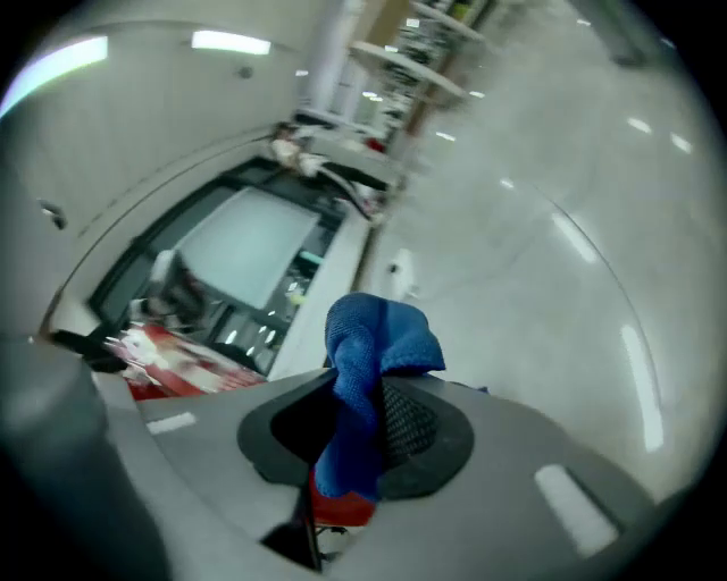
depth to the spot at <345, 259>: 5 ft
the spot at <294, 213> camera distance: 7 ft
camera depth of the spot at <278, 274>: 5 ft
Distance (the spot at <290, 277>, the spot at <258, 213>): 3 ft
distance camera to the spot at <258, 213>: 6 ft
